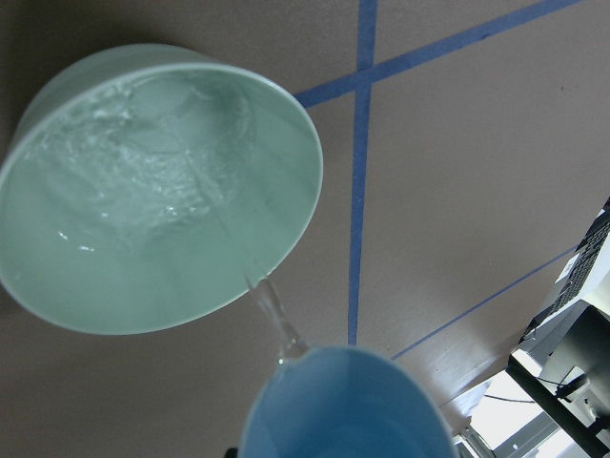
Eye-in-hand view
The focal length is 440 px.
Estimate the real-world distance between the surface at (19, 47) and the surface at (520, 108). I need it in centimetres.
30.2 cm
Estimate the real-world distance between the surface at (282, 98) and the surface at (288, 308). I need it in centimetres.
20.6 cm
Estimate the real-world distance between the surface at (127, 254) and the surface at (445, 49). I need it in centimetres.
19.4 cm
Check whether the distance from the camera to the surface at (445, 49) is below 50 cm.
yes
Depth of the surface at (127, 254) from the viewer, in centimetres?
20.4 cm
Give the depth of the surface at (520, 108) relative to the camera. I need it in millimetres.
314 mm
